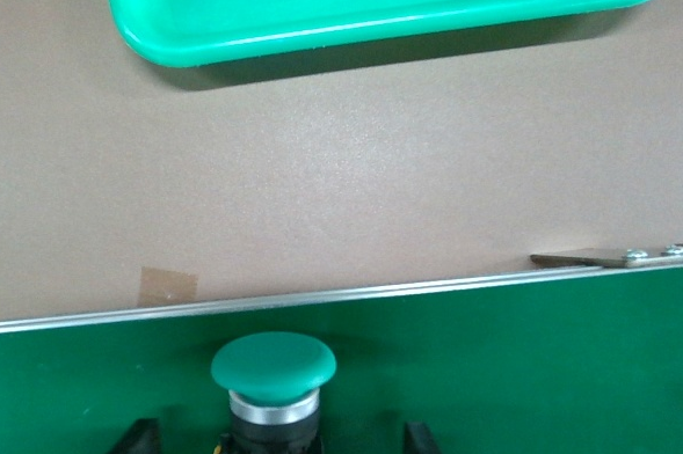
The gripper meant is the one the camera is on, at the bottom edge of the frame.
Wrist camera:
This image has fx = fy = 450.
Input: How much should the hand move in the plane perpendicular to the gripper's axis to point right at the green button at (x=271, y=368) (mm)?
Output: 2 millimeters left and 34 millimeters up
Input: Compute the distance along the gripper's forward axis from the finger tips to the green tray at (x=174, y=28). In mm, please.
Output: 71 millimeters
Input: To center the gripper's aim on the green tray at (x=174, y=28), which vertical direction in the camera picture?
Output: up
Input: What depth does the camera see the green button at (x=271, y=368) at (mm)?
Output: 136 millimeters
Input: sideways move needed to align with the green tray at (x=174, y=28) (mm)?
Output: 56 millimeters left
